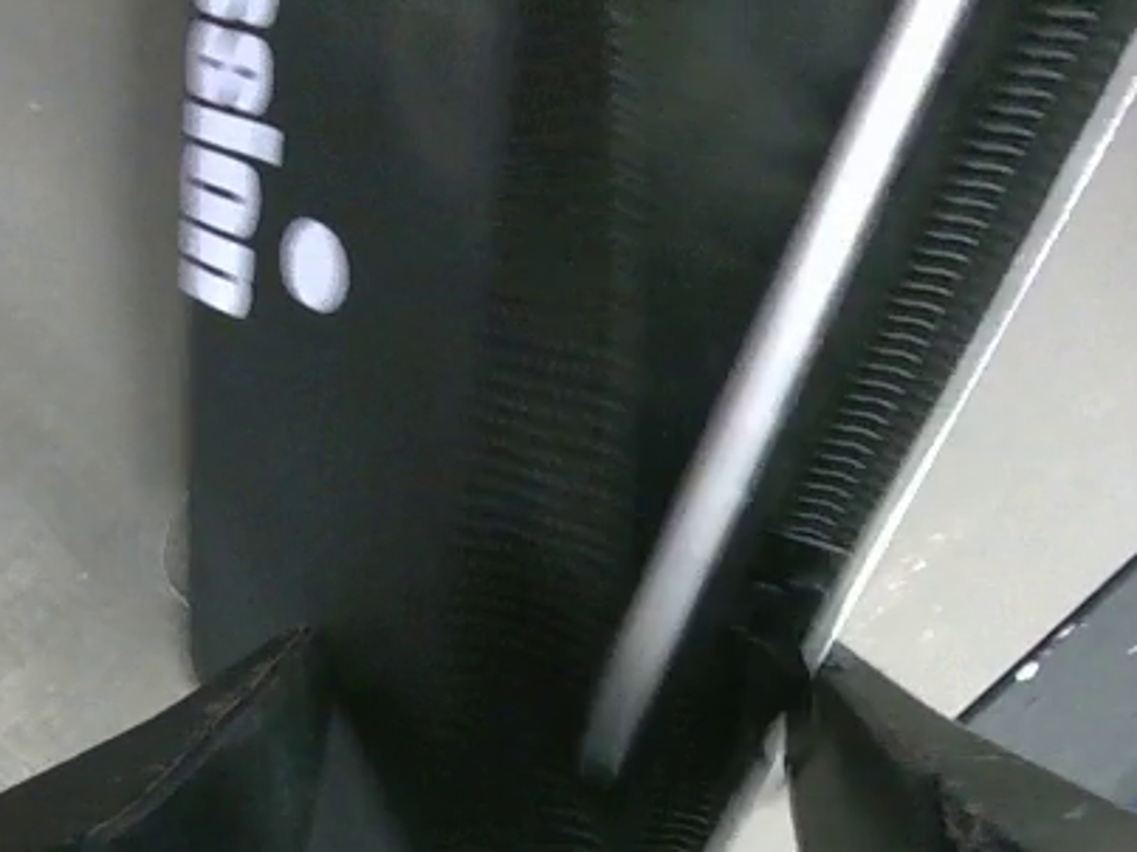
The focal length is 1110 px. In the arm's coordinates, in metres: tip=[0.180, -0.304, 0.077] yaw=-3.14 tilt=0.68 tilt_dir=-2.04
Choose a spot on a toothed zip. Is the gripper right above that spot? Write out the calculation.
Toothed zip: at (932, 311)
Spot straight below the gripper: (549, 657)
Offset right in the picture ≈ 0.027 m
Offset up in the picture ≈ 0.048 m
Picture right, in the arm's axes = (cos(yaw), sin(yaw)) = (cos(-3.14), sin(-3.14)) = (-1.000, -0.002)
Picture up, in the arm's axes = (-sin(yaw), cos(yaw)) = (0.002, -1.000)
Move = offset right × picture right + offset up × picture up = 0.027 × (-1.000, -0.002) + 0.048 × (0.002, -1.000) = (-0.027, -0.048) m
New position = tip + move = (0.180, -0.304) + (-0.027, -0.048) = (0.153, -0.352) m
Length of the move = √((-0.027)² + (-0.048)²) = 0.055 m
Lined up (within 0.02 m)? 0.055 ≥ 0.02, so no
